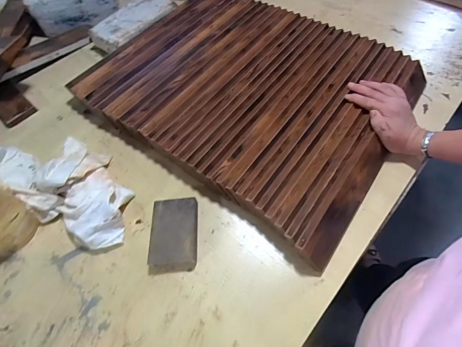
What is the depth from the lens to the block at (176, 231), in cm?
46.2
